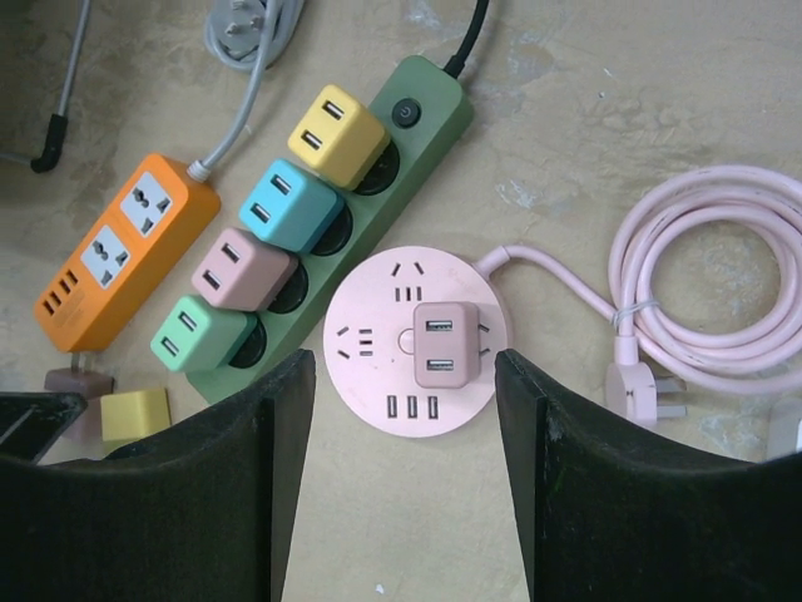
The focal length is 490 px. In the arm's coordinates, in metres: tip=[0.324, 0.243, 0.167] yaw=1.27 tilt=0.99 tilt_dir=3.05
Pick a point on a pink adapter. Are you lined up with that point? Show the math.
Pink adapter: pixel (442, 348)
Where the gripper would land if lowered vertically: (458, 352)
Offset right in the picture ≈ -0.007 m
Offset up in the picture ≈ 0.002 m
Picture right, in the arm's axes = (cos(yaw), sin(yaw)) = (cos(1.27), sin(1.27)) = (0.296, 0.955)
Picture up, in the arm's axes = (-sin(yaw), cos(yaw)) = (-0.955, 0.296)
Move = offset right × picture right + offset up × picture up = -0.007 × (0.296, 0.955) + 0.002 × (-0.955, 0.296) = (-0.004, -0.006) m
Target = tip + move = (0.324, 0.243) + (-0.004, -0.006) = (0.320, 0.237) m
Distance to move = √((-0.004)² + (-0.006)²) = 0.007 m
Lined up (within 0.02 m)? 0.007 < 0.02, so yes
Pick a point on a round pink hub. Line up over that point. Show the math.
Round pink hub: pixel (357, 345)
Where the gripper would land if lowered vertically: (458, 352)
Offset right in the picture ≈ -0.069 m
Offset up in the picture ≈ 0.002 m
Picture right, in the arm's axes = (cos(yaw), sin(yaw)) = (cos(1.27), sin(1.27)) = (0.296, 0.955)
Picture up, in the arm's axes = (-sin(yaw), cos(yaw)) = (-0.955, 0.296)
Move = offset right × picture right + offset up × picture up = -0.069 × (0.296, 0.955) + 0.002 × (-0.955, 0.296) = (-0.022, -0.065) m
Target = tip + move = (0.324, 0.243) + (-0.022, -0.065) = (0.302, 0.178) m
Distance to move = √((-0.022)² + (-0.065)²) = 0.069 m
Lined up to begin with (within 0.02 m)? 0.069 ≥ 0.02, so no
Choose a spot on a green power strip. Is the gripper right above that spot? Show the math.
Green power strip: pixel (426, 107)
Where the gripper would land if lowered vertically: (458, 352)
Offset right in the picture ≈ -0.026 m
Offset up in the picture ≈ 0.137 m
Picture right, in the arm's axes = (cos(yaw), sin(yaw)) = (cos(1.27), sin(1.27)) = (0.296, 0.955)
Picture up, in the arm's axes = (-sin(yaw), cos(yaw)) = (-0.955, 0.296)
Move = offset right × picture right + offset up × picture up = -0.026 × (0.296, 0.955) + 0.137 × (-0.955, 0.296) = (-0.139, 0.016) m
Target = tip + move = (0.324, 0.243) + (-0.139, 0.016) = (0.185, 0.259) m
Distance to move = √((-0.139)² + 0.016²) = 0.140 m
Lined up (within 0.02 m)? 0.140 ≥ 0.02, so no
